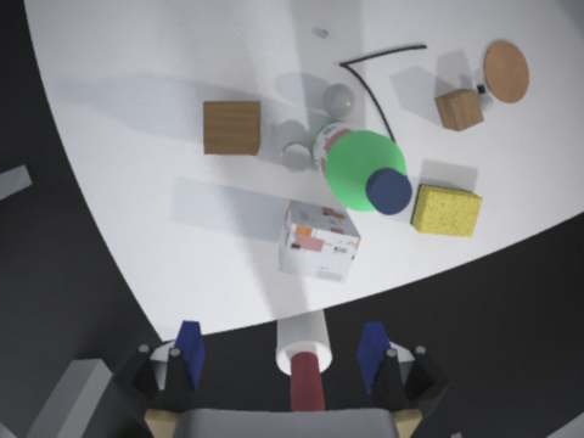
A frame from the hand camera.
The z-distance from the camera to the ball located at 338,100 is 316mm.
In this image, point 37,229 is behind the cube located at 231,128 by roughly 882mm.
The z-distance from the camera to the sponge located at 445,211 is 376mm.
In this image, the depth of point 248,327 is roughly 1416mm.
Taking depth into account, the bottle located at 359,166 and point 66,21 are 426mm apart.
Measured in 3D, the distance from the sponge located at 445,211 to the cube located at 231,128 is 283mm.
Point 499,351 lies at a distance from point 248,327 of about 1614mm.
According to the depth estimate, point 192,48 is 321mm from the camera.
